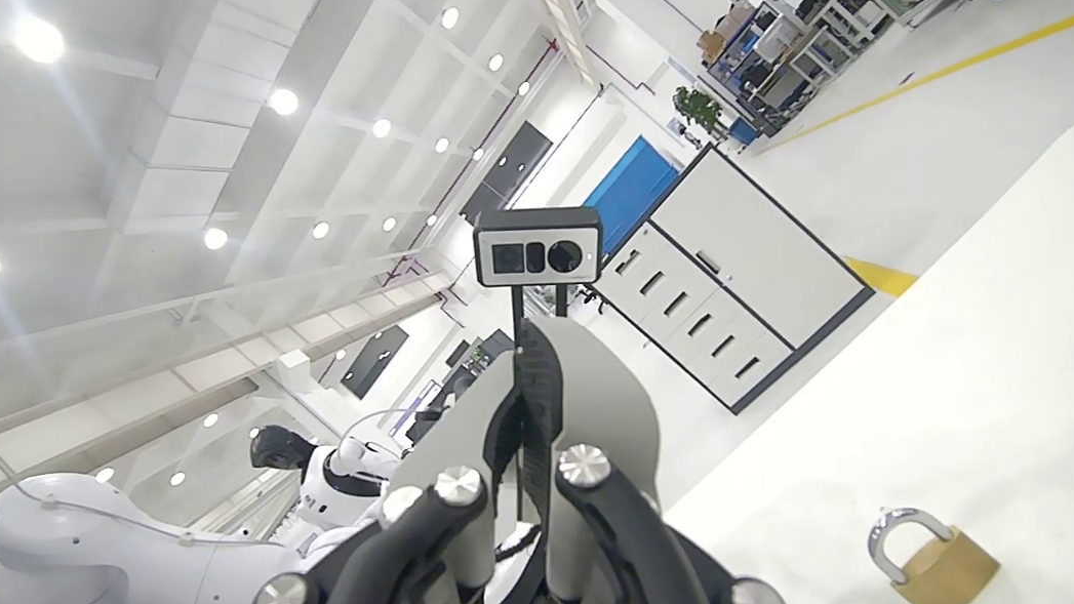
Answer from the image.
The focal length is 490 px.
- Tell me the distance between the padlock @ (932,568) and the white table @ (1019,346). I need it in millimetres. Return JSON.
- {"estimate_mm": 181}
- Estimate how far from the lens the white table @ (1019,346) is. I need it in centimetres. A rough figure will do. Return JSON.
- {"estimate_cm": 30}
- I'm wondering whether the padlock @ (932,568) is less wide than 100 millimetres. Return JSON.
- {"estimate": true}
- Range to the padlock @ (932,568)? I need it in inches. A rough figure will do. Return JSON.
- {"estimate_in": 9}
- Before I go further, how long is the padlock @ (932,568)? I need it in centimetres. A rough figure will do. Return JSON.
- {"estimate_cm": 6}
